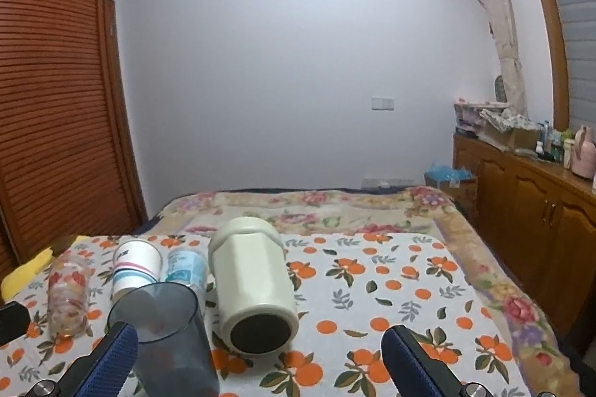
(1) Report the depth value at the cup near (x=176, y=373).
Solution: 18.8 centimetres
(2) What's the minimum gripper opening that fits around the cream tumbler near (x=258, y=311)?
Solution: 6.9 centimetres
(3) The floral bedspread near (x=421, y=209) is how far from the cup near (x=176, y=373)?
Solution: 127.6 centimetres
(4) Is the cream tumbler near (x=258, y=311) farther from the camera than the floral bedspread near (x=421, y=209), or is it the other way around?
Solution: The floral bedspread
